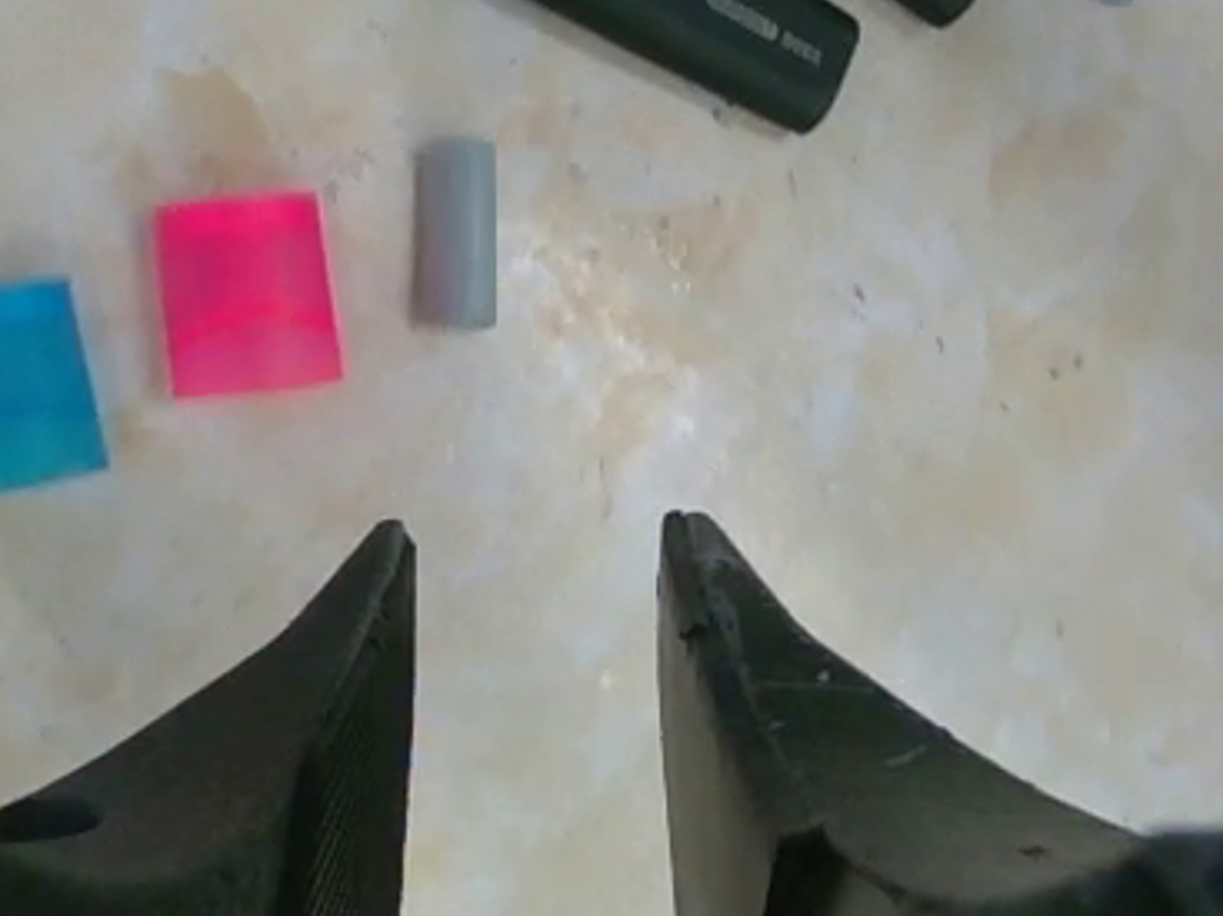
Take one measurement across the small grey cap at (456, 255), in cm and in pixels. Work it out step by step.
Real size ≈ 3.1 cm
Edges: (456, 138), (456, 328)
Apparent size = 328 - 138 = 190 px
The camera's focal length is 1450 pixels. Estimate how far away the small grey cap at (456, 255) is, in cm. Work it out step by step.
Distance = focal length × real size / apparent size = 1450 × 3.1 / 190 = 23.7 cm
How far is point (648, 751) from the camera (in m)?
0.25
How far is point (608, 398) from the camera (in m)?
0.25
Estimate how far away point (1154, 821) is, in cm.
27.4
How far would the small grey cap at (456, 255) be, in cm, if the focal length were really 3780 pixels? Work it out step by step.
Distance = focal length × real size / apparent size = 3780 × 3.1 / 190 = 61.7 cm
